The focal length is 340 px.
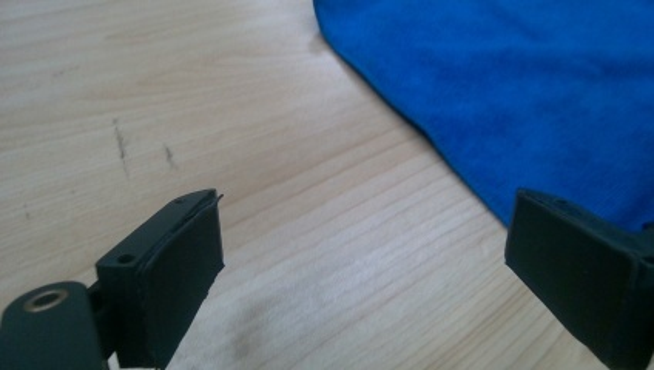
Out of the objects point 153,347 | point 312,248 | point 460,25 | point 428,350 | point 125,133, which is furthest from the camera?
point 460,25

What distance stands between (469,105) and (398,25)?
8.8cm

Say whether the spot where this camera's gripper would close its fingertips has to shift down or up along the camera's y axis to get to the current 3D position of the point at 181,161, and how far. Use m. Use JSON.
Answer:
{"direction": "up", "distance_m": 0.020}

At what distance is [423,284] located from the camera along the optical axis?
14.3 cm

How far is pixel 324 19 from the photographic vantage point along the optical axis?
242mm

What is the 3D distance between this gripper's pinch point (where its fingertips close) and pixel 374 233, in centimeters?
4.5

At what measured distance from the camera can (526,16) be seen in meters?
0.270

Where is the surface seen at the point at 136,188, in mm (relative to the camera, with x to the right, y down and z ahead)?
(-91, 2, 159)

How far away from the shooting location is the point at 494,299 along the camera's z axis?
0.141 m

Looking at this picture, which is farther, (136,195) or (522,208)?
(136,195)

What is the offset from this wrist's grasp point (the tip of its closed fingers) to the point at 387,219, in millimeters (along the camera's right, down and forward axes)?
(19, 9, 46)

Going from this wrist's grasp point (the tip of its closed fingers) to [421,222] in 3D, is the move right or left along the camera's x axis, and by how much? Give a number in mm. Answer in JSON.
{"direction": "right", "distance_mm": 35}

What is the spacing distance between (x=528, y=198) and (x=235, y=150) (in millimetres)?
136

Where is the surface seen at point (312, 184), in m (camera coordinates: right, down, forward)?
(-0.008, 0.000, 0.167)

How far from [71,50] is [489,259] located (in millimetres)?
273

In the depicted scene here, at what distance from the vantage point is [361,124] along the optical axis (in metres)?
0.193

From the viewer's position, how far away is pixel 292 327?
0.130 meters

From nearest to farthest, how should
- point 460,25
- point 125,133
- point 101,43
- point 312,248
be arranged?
1. point 312,248
2. point 125,133
3. point 101,43
4. point 460,25

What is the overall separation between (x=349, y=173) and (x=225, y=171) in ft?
0.205

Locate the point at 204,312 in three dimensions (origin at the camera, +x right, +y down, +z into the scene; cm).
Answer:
(-4.8, 5.0, 13.0)

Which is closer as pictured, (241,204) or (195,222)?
(195,222)

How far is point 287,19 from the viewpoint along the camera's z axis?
0.249 m

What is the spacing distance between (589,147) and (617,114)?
41mm

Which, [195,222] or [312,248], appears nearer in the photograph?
[195,222]

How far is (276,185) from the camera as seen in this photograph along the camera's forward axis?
0.543 ft

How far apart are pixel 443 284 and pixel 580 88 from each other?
0.176m

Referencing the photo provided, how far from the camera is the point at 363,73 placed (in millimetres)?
215
